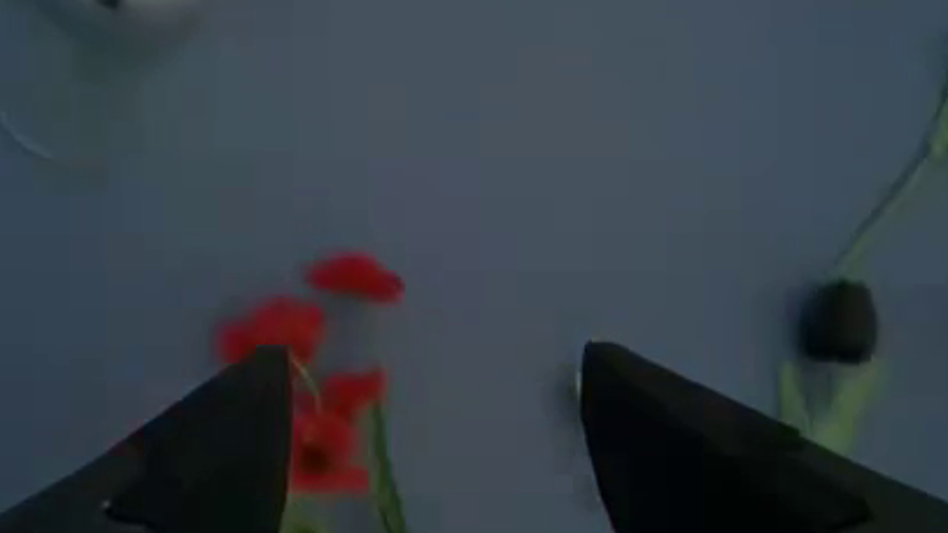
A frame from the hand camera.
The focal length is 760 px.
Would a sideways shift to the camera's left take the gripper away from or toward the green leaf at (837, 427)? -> Away from.
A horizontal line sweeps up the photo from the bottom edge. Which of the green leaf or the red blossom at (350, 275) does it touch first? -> The green leaf.
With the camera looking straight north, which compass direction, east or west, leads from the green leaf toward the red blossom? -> West.
